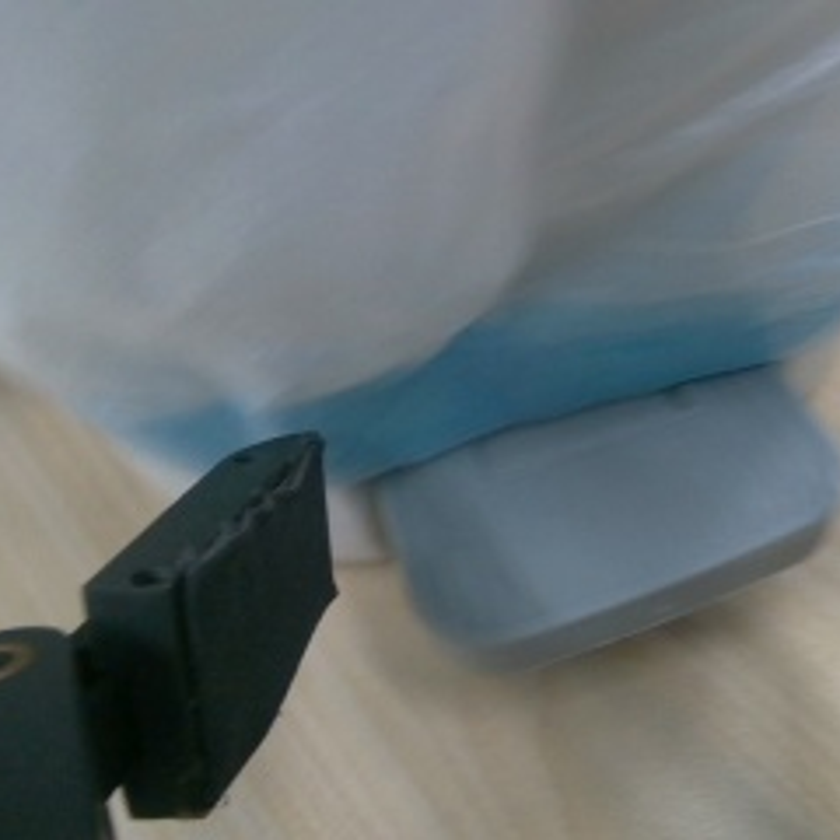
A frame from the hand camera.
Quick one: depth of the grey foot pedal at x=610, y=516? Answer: 0.111m
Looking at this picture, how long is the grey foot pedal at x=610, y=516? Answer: 0.071m
